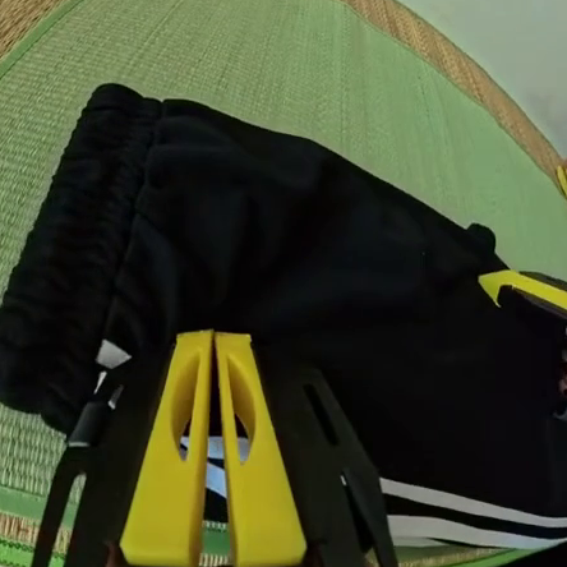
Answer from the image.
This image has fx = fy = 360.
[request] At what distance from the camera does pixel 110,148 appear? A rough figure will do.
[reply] 0.21 m.
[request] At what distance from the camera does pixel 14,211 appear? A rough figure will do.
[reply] 0.20 m.
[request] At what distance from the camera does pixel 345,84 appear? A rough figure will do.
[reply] 0.46 m.
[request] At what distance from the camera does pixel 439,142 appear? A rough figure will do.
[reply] 0.53 m.
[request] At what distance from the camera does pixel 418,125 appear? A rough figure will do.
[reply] 0.51 m.
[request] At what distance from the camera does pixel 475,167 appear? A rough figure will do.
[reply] 0.57 m.
